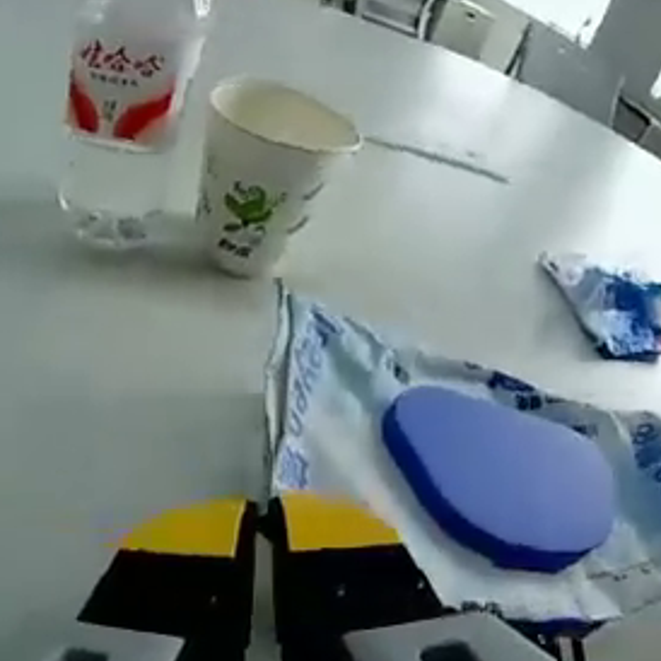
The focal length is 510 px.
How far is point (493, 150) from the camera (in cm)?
55.4
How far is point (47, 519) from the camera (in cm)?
14.5
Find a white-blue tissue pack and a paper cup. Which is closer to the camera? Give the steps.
White-blue tissue pack: at (336, 375), depth: about 15.9 cm
Paper cup: at (273, 121), depth: about 25.4 cm
Depths: 15.9 < 25.4
Closer: white-blue tissue pack
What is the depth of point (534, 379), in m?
0.270
